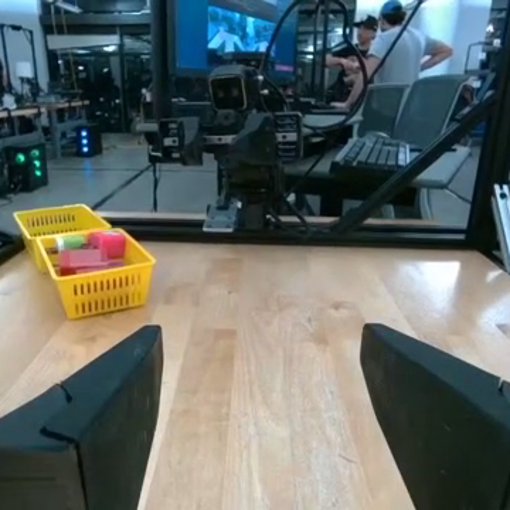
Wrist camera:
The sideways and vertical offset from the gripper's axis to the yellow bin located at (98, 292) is 0.140 meters left and 0.146 meters down.
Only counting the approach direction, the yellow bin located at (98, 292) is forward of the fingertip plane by 0.355 meters.
